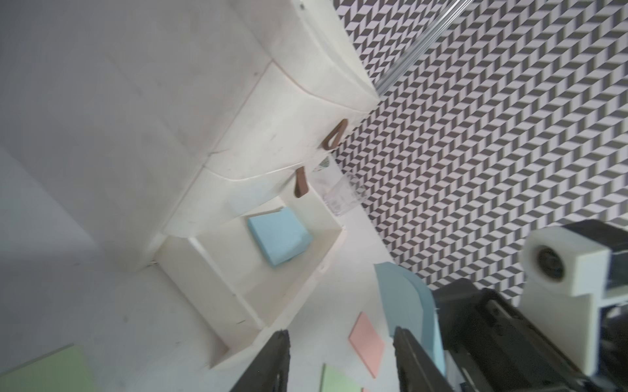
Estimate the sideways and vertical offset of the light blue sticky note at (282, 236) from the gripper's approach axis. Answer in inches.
3.3 inches to the left, 4.7 inches down.
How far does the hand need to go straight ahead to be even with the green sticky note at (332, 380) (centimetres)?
Approx. 11.3 centimetres.
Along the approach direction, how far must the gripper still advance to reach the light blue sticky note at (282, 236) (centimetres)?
Approx. 25.2 centimetres.
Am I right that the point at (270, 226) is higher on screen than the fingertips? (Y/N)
Y.
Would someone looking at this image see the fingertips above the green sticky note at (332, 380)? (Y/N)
Y.
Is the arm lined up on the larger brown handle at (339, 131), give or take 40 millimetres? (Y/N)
N.
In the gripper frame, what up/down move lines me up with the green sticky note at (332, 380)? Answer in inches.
10.0 inches down.
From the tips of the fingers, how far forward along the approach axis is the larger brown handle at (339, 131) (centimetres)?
Approx. 19.3 centimetres.
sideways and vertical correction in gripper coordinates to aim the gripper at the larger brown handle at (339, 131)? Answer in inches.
0.3 inches to the right, 2.0 inches up.
